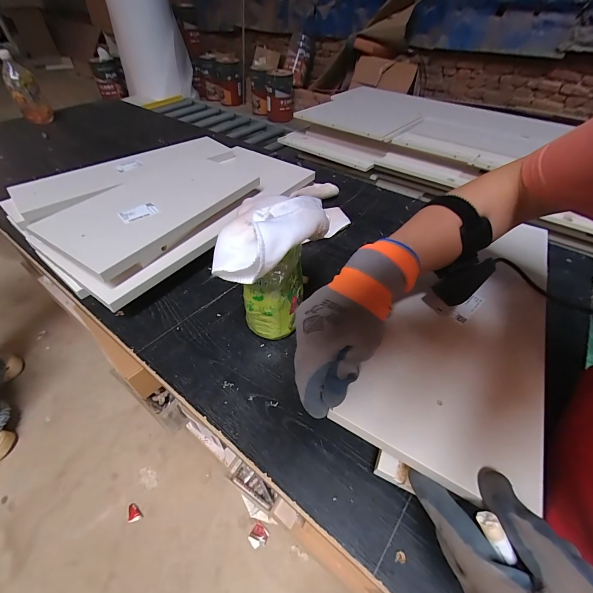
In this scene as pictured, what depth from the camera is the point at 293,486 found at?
0.991ft

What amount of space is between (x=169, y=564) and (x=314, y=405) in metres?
0.943

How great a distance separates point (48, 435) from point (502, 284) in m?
1.433

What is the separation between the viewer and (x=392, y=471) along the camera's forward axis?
28.7 cm

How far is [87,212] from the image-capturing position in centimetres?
52.5

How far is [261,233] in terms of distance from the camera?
25.6 centimetres

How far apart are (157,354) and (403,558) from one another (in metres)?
0.356

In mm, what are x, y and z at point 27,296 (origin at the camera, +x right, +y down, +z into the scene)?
(-1449, -2, 1534)

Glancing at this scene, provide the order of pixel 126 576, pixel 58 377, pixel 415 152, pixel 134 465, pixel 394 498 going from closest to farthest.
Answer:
pixel 394 498 < pixel 126 576 < pixel 134 465 < pixel 58 377 < pixel 415 152

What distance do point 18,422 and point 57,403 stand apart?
14.8cm

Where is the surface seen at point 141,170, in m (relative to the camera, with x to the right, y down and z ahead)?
(-0.347, -0.282, 0.647)

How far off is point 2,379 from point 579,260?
183.2 centimetres

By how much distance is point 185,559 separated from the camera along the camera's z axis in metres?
0.826

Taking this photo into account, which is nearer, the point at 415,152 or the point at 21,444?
the point at 21,444

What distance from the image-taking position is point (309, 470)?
12.33 inches

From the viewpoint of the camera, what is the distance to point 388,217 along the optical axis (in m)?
0.690

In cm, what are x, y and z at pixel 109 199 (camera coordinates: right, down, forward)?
(-35.1, -18.2, 54.1)

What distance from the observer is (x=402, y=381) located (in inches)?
11.49

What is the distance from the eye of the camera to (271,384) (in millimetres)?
379

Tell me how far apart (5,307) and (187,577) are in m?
1.541

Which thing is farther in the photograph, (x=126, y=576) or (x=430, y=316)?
(x=126, y=576)

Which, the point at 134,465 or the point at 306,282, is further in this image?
the point at 134,465

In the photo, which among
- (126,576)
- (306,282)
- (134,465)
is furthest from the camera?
(134,465)
